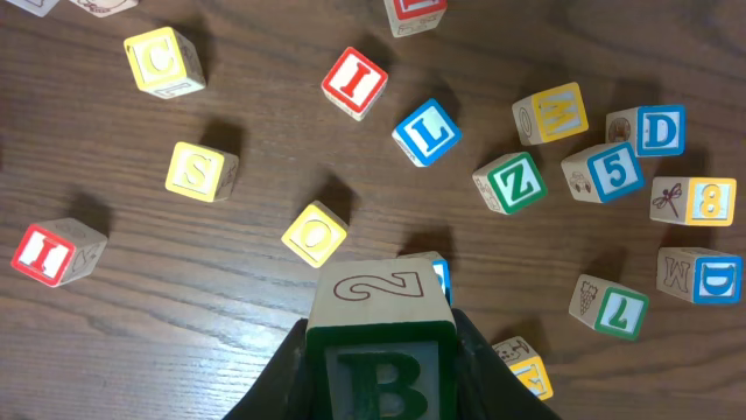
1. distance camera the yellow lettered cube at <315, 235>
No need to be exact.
Depth: 23 centimetres.
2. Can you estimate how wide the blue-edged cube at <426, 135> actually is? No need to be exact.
About 3 centimetres, judging by the image.
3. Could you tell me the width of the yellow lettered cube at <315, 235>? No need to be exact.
Somewhere near 3 centimetres.
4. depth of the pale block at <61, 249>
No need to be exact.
23 centimetres or so.
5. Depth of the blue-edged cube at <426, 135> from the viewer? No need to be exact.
About 23 centimetres from the camera.
